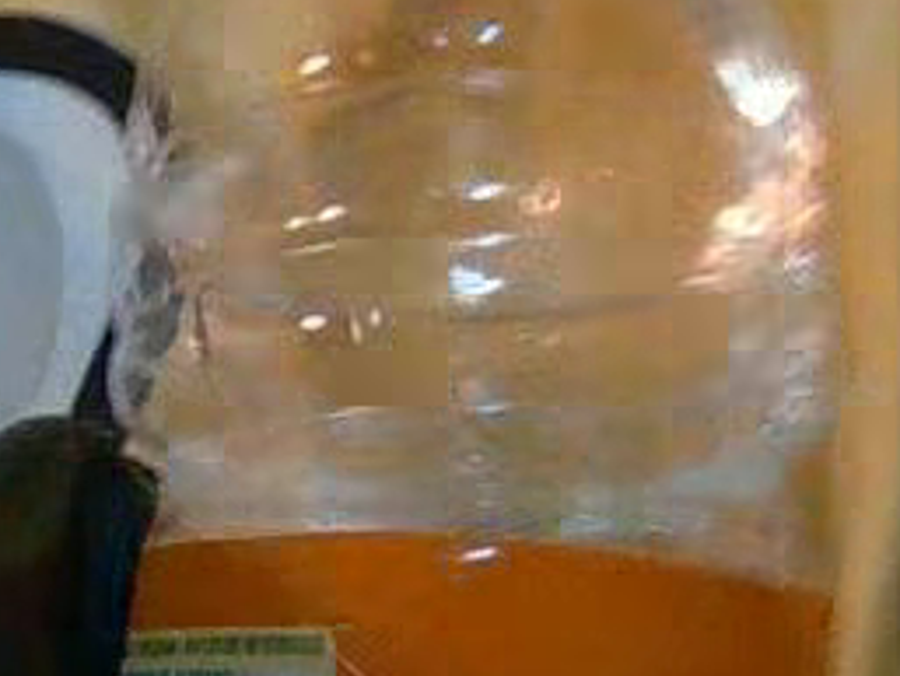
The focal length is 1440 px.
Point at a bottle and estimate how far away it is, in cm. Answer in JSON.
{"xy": [474, 330], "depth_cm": 9.0}
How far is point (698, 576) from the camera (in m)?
0.087
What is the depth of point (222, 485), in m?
0.092
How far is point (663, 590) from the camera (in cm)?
8.5
